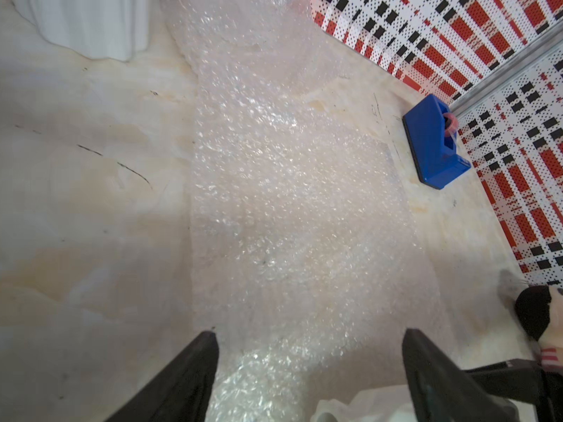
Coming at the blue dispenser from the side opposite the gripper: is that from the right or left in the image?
right
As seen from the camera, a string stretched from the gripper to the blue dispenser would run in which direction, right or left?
right
